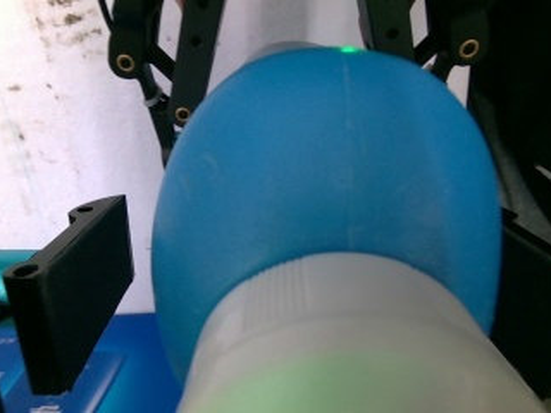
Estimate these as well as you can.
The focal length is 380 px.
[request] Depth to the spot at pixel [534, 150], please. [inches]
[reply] 13.5 in
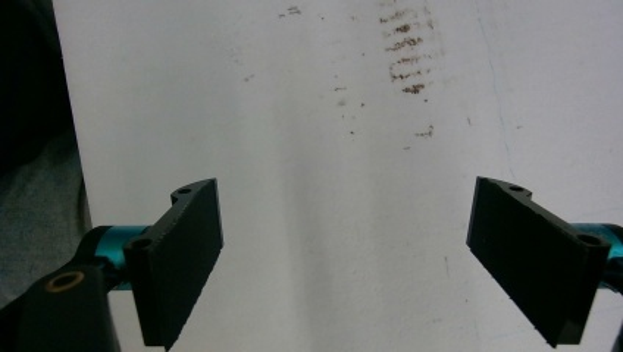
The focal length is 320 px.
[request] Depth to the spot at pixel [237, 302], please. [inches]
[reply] 8.8 in
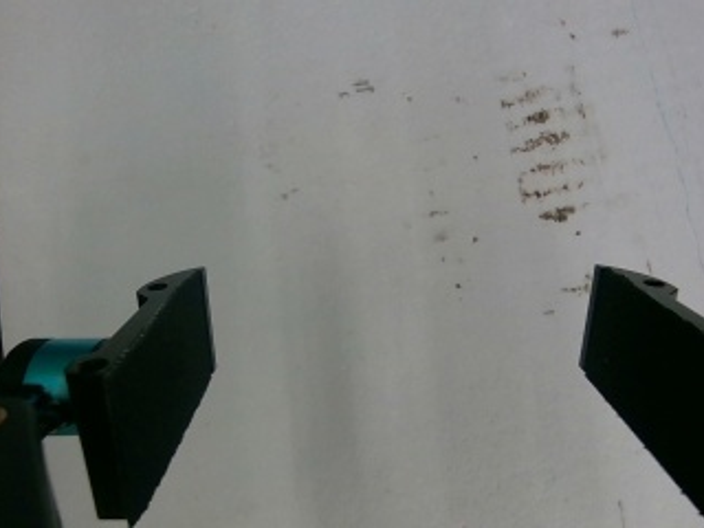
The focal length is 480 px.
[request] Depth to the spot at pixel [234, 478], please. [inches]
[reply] 7.6 in
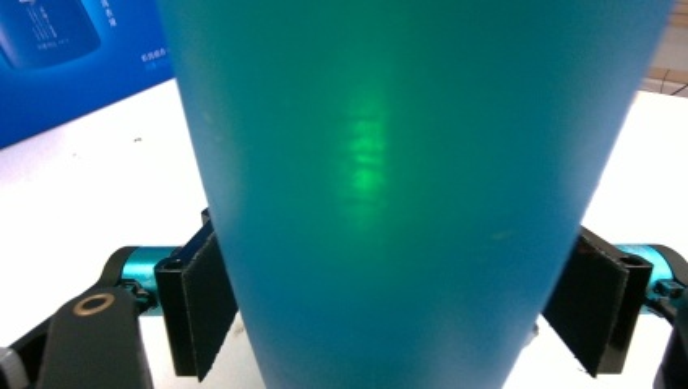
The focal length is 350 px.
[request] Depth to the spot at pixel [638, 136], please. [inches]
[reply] 10.3 in
